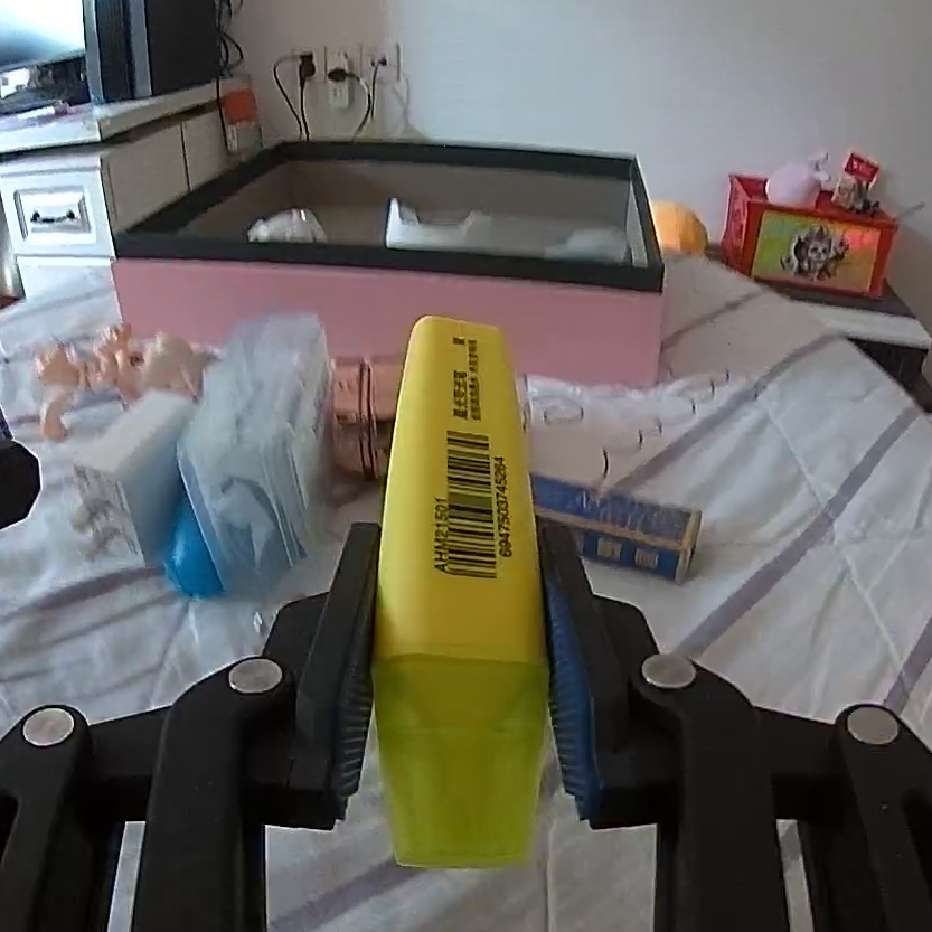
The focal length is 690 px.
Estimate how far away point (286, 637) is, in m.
0.09
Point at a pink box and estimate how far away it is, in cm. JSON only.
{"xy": [576, 311], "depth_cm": 30.1}
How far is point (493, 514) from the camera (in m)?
0.11
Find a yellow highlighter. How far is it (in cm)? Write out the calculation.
Position in the image: (458, 599)
Endpoints: (377, 592), (540, 592)
Apparent span = 540 - 377 = 163 px
Real span ~ 2.4 cm
Distance from the camera = focal length * real span / apparent span = 690 * 2.4 / 163 = 10.2 cm
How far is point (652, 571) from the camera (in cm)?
20.8
